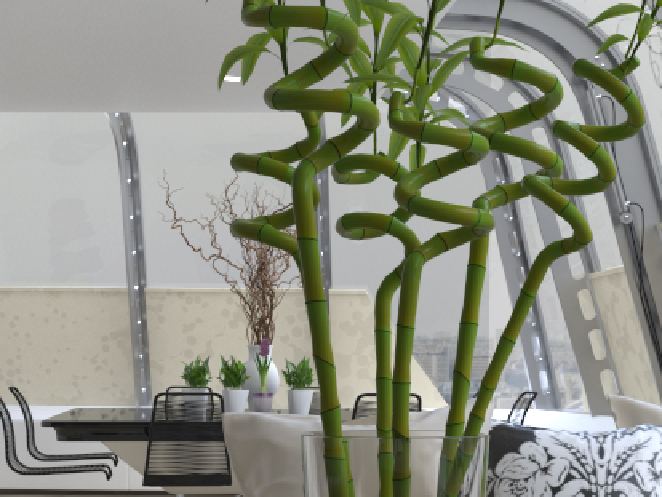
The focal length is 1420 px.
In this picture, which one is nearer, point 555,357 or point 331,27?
point 331,27

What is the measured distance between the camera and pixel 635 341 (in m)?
9.28

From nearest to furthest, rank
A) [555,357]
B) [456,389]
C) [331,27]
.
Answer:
[331,27] → [456,389] → [555,357]

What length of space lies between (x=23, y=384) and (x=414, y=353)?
3.35 metres

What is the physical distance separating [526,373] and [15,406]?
14.1 ft

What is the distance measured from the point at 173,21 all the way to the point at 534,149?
21.5 ft

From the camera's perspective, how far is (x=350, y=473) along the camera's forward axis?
4.66ft

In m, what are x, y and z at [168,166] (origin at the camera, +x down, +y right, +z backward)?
(-0.65, -1.31, -11.89)

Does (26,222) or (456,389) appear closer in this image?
(456,389)

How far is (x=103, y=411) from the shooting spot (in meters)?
9.30

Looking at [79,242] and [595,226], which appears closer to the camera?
[595,226]

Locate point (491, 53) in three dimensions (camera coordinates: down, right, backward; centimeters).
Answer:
(-133, 110, -976)

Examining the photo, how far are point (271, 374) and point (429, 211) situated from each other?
7768 mm

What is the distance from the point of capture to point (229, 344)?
12052 millimetres

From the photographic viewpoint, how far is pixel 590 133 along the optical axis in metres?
1.48

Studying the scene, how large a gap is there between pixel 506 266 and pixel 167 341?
2938mm

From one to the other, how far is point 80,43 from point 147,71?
75 cm

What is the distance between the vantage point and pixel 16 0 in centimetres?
757

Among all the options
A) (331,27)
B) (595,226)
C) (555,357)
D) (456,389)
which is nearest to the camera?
(331,27)

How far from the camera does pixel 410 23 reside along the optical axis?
1447 millimetres

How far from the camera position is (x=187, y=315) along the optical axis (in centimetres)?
1205

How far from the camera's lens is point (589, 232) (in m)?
1.41

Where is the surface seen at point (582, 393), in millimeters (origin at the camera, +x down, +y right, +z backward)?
(1122, 1948, -10824)
